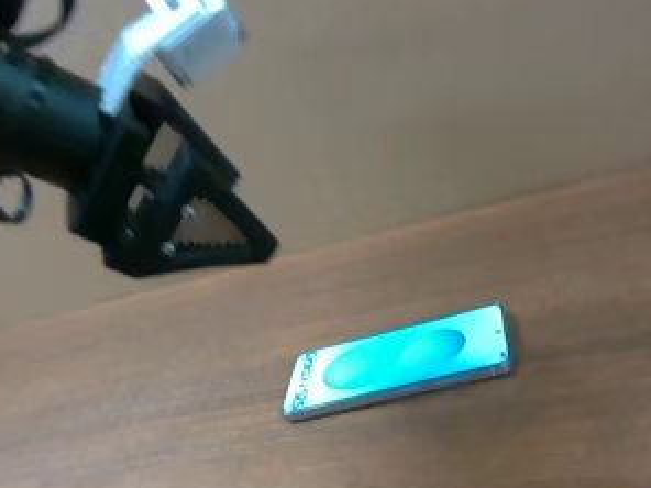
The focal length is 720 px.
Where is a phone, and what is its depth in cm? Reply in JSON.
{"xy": [427, 357], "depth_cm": 43.9}
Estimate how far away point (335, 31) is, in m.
0.57
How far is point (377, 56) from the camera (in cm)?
57.3
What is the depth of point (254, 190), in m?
0.66
